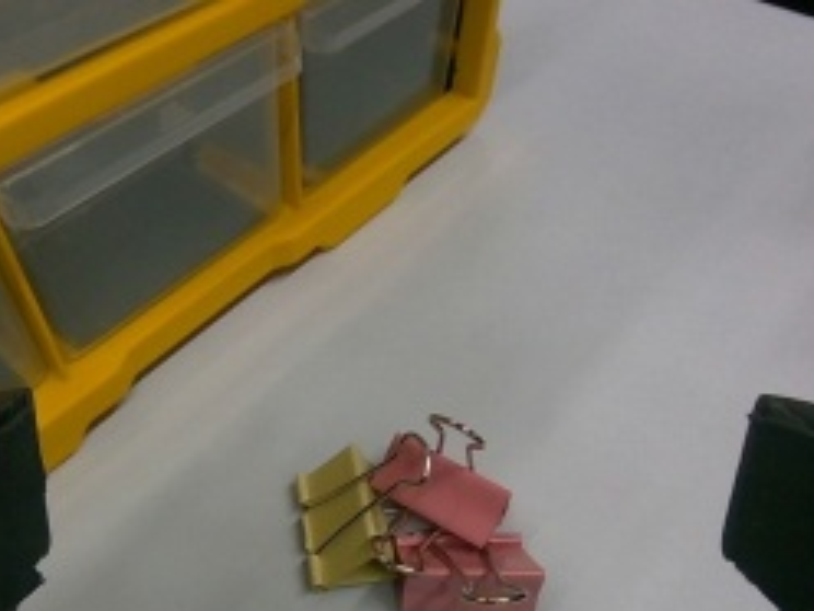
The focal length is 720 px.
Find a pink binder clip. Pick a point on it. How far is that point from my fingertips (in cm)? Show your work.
Where the fingertips would meet: at (378, 442), depth ≈ 11.4 cm
Pink binder clip: at (461, 500), depth ≈ 22.3 cm
Forward = object depth - fingertip depth = 22.3 - 11.4 = 10.9 cm
Right of the fingertips ≈ 3.5 cm
Down from the fingertips ≈ 2.6 cm
Straight-line distance = sqrt(forward^2 + right^2 + down^2) = sqrt(10.9^2 + 3.5^2 + 2.6^2) = 11.7 cm
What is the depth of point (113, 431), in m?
0.266
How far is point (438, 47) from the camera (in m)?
0.328
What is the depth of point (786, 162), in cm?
36.1
